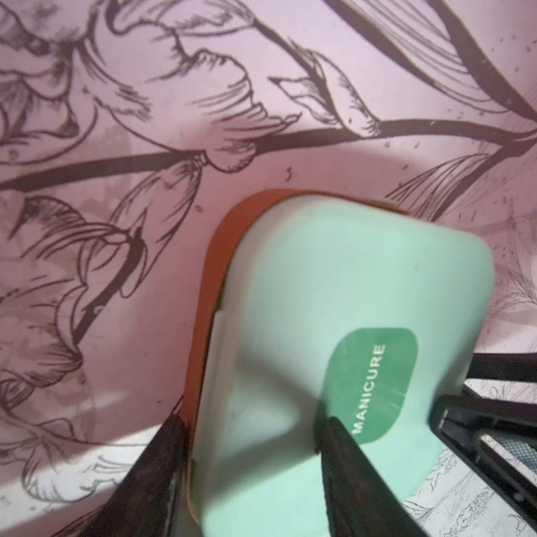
the lid @ (x=342, y=289) L/R = right
end effector to the lid @ (x=342, y=289) axial = 0.009 m
gripper-frame up/down to the lid @ (x=342, y=289) = 0.045 m up
